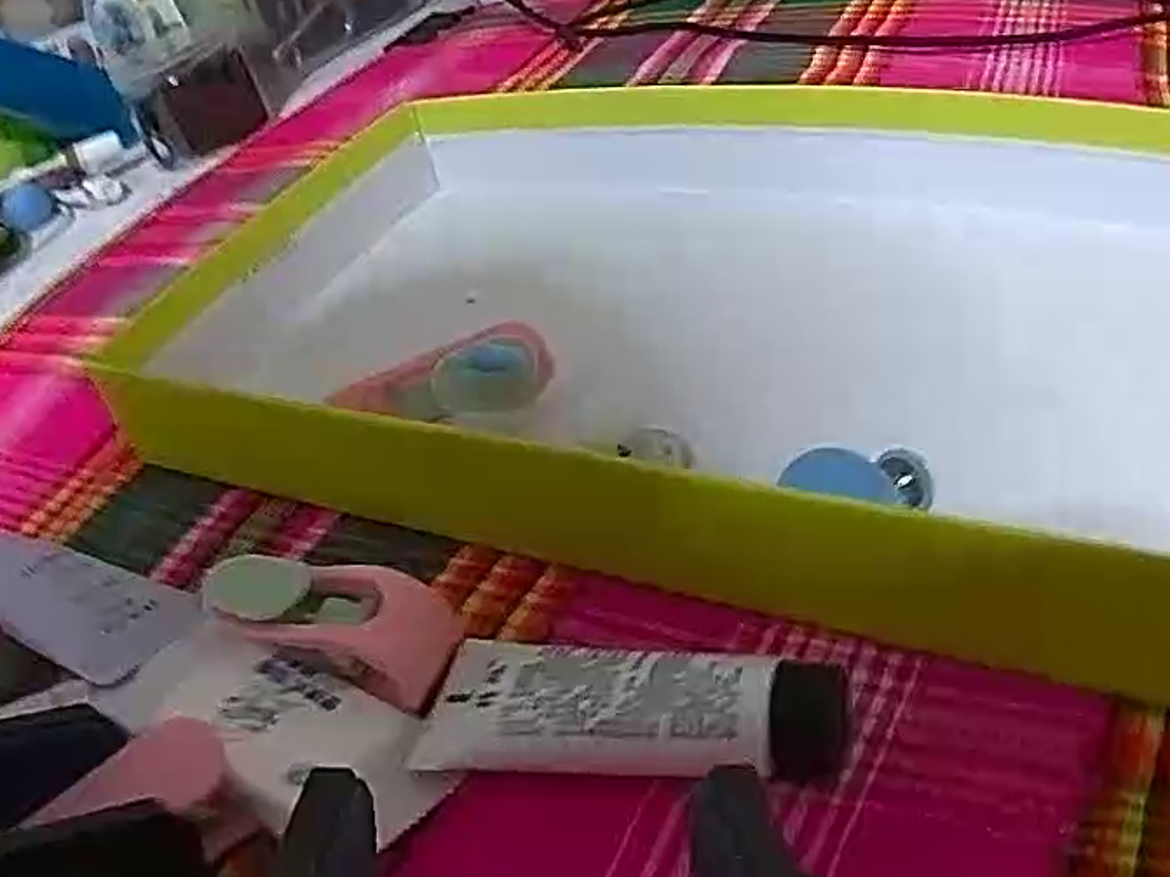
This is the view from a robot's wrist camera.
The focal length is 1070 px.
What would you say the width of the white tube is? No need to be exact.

~0.02 m.

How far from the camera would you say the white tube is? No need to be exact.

~0.16 m.

